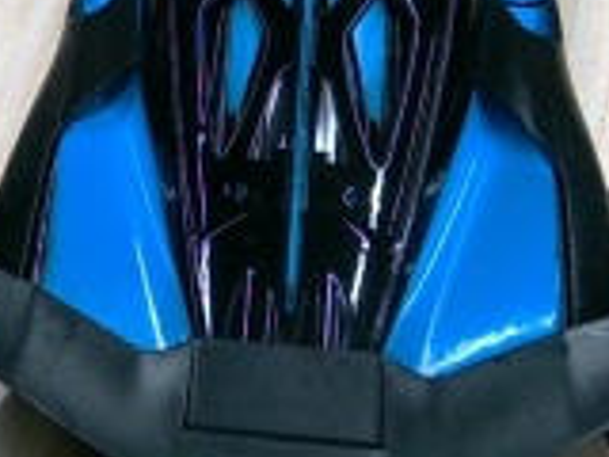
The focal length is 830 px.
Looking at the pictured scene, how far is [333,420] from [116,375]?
1.8cm

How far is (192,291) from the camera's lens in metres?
0.074

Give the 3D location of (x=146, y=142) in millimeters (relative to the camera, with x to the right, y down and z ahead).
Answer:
(-16, -8, 80)

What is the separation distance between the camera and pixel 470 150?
0.265 feet

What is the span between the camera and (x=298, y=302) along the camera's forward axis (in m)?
0.073

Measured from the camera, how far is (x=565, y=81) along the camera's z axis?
0.285ft

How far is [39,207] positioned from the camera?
7.8 centimetres

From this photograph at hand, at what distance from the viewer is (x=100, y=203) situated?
0.078m

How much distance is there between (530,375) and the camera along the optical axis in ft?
0.229

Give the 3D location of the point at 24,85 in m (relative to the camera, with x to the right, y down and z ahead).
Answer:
(-0.045, -0.023, 0.128)

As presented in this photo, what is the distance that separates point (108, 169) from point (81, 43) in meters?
0.016

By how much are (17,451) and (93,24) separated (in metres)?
0.055

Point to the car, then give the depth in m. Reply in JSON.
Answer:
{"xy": [310, 70], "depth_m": 0.080}

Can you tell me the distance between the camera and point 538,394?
0.227 feet
